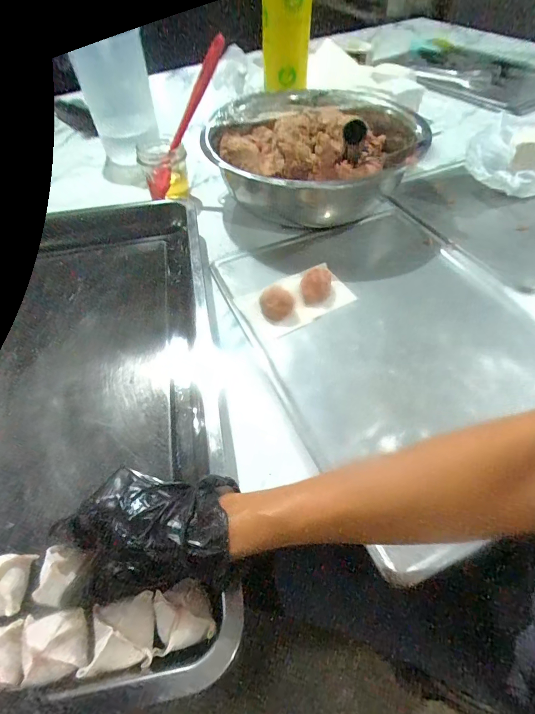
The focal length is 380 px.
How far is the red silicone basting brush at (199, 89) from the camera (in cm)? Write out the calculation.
Opposite edges: (220, 33), (152, 199)
Actual span across the view ≈ 26.8 cm
Span in the image = √((220 − 152)² + (199 − 33)²) = 179 px
Distance from the camera = focal length × actual span / span in the image = 380 × 26.8 / 179 = 56.9 cm
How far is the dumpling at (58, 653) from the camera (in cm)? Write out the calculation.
Opposite edges: (54, 612), (54, 682)
Actual span across the view ≈ 4.8 cm
Span in the image = 682 − 612 = 70 px
Distance from the camera = focal length × actual span / span in the image = 380 × 4.8 / 70 = 26.1 cm
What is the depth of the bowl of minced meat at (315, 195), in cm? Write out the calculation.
Opposite edges: (199, 144), (431, 144)
Actual span across the view ≈ 38.6 cm
Span in the image = 431 − 199 = 232 px
Distance from the camera = focal length × actual span / span in the image = 380 × 38.6 / 232 = 63.2 cm
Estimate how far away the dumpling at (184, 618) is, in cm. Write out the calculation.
Opposite edges: (184, 580), (184, 649)
Actual span across the view ≈ 4.9 cm
Span in the image = 649 − 580 = 69 px
Distance from the camera = focal length × actual span / span in the image = 380 × 4.9 / 69 = 27.0 cm
